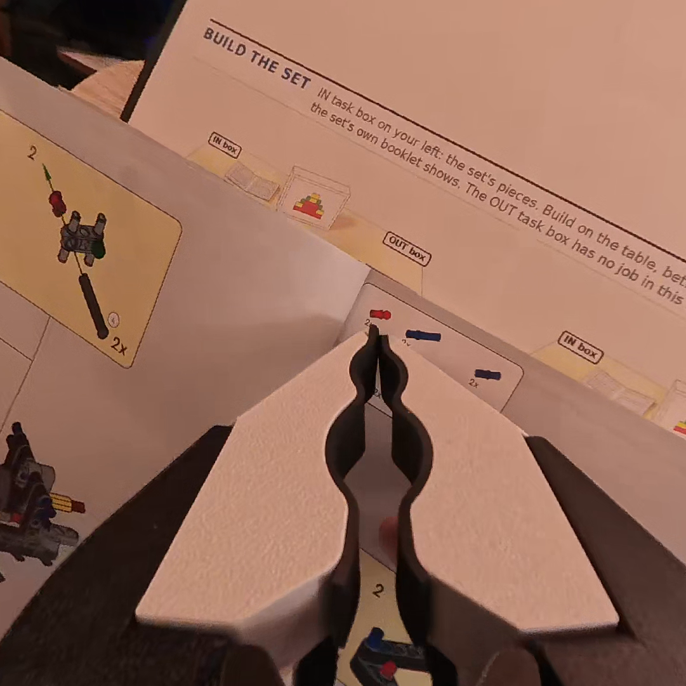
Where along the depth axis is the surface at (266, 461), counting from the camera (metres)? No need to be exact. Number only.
0.09
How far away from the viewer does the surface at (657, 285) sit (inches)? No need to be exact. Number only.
5
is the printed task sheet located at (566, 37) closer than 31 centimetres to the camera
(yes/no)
Yes.
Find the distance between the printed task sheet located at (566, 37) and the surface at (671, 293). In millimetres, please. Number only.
80
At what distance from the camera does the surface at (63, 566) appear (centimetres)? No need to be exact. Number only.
7
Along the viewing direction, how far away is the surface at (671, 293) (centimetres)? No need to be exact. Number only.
13
